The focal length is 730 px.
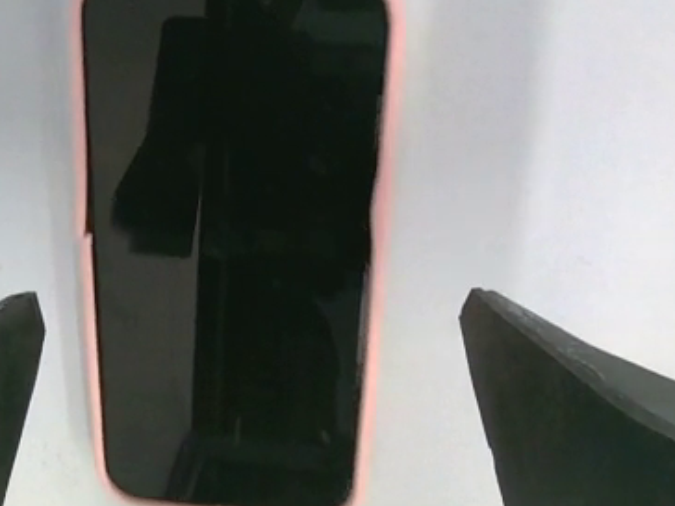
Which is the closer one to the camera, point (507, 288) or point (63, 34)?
point (63, 34)

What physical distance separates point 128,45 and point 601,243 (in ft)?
0.394

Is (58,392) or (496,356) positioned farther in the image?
(58,392)

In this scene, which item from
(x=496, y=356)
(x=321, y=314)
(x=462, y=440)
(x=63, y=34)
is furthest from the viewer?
(x=462, y=440)

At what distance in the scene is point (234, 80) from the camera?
6.11 inches

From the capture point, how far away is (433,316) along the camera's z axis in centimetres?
18.7

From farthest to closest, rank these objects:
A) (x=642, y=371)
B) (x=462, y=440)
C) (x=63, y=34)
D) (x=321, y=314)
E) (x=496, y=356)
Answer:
(x=462, y=440) → (x=321, y=314) → (x=63, y=34) → (x=496, y=356) → (x=642, y=371)

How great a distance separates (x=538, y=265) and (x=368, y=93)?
62 mm

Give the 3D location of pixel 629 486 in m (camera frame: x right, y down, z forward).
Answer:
(0.033, 0.027, 0.088)

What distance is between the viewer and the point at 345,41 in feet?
0.500

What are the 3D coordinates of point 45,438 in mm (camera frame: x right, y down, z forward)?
(-83, 53, 202)

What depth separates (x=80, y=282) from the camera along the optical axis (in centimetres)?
17.8

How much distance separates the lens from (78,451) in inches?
8.02

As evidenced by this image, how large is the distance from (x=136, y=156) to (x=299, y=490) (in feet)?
0.331

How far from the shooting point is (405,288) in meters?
0.184

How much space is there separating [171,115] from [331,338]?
0.219 feet

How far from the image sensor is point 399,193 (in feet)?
0.568

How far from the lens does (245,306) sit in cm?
17.8

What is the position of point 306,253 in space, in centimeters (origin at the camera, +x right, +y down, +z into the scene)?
(-0.7, 0.0, 17.2)

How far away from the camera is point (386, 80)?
0.513ft

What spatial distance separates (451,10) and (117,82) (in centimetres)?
7.5

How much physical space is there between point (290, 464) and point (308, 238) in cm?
6.6

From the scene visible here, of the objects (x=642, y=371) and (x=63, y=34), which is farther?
(x=63, y=34)
